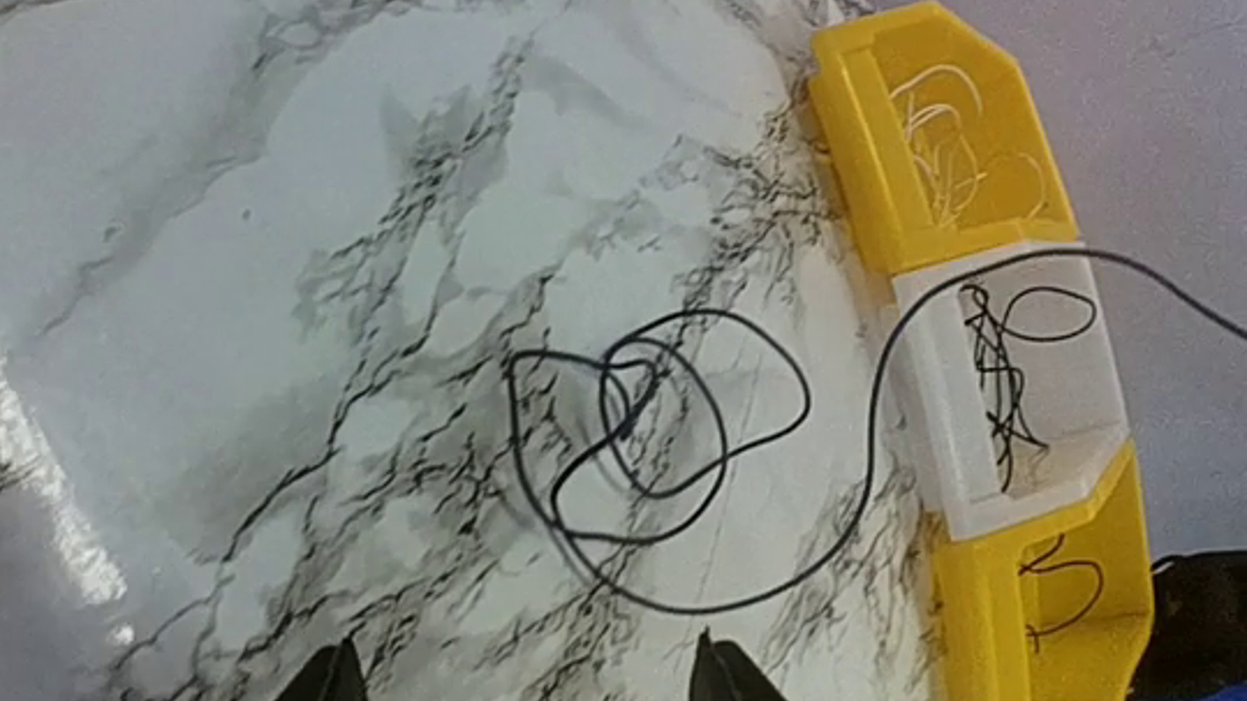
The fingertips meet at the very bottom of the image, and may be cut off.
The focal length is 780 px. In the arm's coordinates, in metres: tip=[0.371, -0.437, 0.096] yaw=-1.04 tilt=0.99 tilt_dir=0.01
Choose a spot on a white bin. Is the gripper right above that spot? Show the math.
White bin: at (1074, 399)
Where the gripper would land: (300, 635)
Error right in the picture ≈ 0.423 m
Error up in the picture ≈ 0.082 m
Picture right, in the arm's axes = (cos(yaw), sin(yaw)) = (cos(-1.04), sin(-1.04)) = (0.506, -0.862)
Picture up, in the arm's axes = (-sin(yaw), cos(yaw)) = (0.862, 0.506)
Move = error right × picture right + error up × picture up = 0.423 × (0.506, -0.862) + 0.082 × (0.862, 0.506) = (0.285, -0.323) m
Goal = tip + move = (0.371, -0.437) + (0.285, -0.323) = (0.656, -0.760) m
Distance to move = √(0.285² + (-0.323)²) = 0.431 m
Lined up (within 0.02 m)? 0.431 ≥ 0.02, so no
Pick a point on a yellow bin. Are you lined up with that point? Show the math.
Yellow bin: at (940, 156)
Where the gripper would land: (300, 635)
Error right in the picture ≈ 0.326 m
Error up in the picture ≈ 0.217 m
Picture right, in the arm's axes = (cos(yaw), sin(yaw)) = (cos(-1.04), sin(-1.04)) = (0.506, -0.862)
Picture up, in the arm's axes = (-sin(yaw), cos(yaw)) = (0.862, 0.506)
Move = error right × picture right + error up × picture up = 0.326 × (0.506, -0.862) + 0.217 × (0.862, 0.506) = (0.352, -0.171) m
Goal = tip + move = (0.371, -0.437) + (0.352, -0.171) = (0.723, -0.608) m
Distance to move = √(0.352² + (-0.171)²) = 0.391 m
Lined up (within 0.02 m)? 0.391 ≥ 0.02, so no
